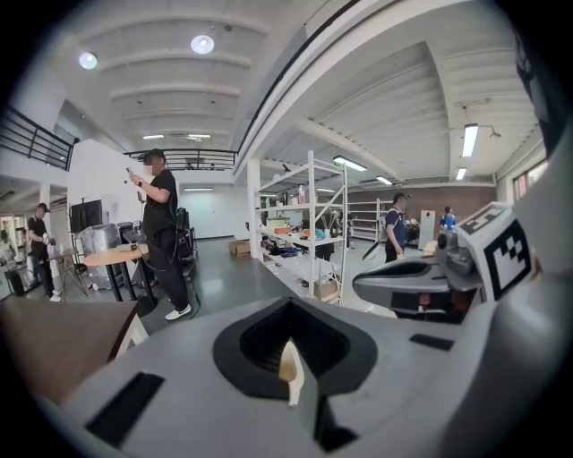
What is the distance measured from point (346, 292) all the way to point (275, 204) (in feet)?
6.529

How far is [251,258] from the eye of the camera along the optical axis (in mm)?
2915

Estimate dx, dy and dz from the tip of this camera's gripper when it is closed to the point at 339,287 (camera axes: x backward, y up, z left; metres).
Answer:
(-1.662, -0.698, -0.650)

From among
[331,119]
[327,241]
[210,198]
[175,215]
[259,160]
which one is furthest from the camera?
[210,198]

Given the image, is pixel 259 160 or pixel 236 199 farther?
pixel 236 199

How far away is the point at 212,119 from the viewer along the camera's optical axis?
409.4cm

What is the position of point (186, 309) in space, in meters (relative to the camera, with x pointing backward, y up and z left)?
(-1.158, -0.841, 1.166)

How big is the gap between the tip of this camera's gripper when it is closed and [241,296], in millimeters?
1801

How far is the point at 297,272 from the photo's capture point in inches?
66.61

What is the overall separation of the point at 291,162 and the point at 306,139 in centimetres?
114.4

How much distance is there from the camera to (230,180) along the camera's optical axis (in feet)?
14.061

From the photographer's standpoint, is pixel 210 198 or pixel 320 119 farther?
pixel 210 198

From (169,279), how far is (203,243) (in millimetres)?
3625

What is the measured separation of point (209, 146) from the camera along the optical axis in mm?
5539

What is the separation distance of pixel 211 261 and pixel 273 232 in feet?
5.466

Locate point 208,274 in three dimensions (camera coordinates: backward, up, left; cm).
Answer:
(-213.4, -71.7, 149.5)

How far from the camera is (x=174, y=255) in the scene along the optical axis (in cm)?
106.1

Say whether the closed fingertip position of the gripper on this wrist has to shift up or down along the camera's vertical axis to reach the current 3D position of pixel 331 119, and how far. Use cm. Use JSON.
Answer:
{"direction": "up", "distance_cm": 193.7}

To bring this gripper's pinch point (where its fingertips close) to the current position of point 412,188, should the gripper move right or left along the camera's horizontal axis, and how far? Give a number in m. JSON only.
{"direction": "right", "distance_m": 5.036}

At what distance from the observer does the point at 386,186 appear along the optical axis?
482.9cm

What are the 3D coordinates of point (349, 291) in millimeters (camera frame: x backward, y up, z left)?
(-2214, -1022, -1013)

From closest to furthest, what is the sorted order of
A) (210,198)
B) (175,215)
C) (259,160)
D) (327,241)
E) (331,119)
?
(175,215)
(327,241)
(331,119)
(259,160)
(210,198)

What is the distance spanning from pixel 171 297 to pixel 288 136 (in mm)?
3088

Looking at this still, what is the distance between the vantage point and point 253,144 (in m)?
2.293

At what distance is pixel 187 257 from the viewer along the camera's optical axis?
240.2 centimetres

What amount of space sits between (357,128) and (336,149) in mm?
876

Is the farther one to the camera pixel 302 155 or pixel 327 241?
pixel 302 155
